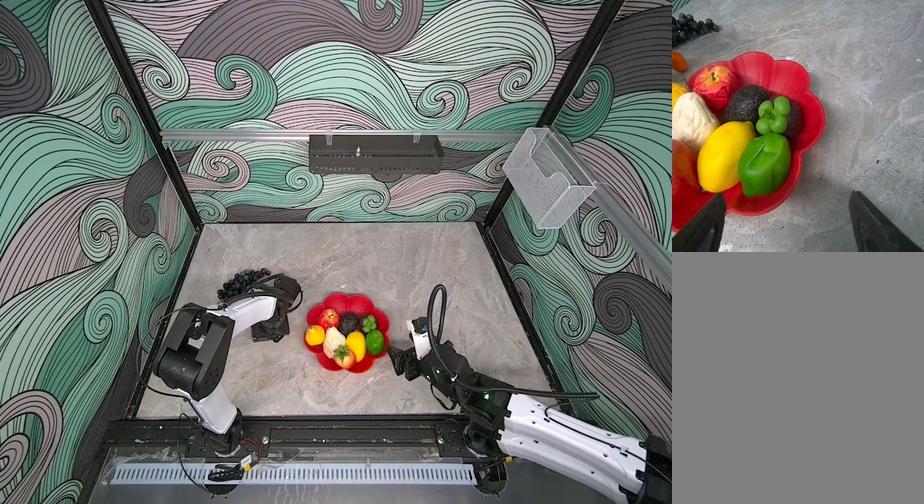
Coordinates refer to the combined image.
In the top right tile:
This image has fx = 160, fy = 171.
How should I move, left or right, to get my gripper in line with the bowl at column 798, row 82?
right
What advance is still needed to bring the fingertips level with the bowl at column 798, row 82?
approx. 6.9 inches
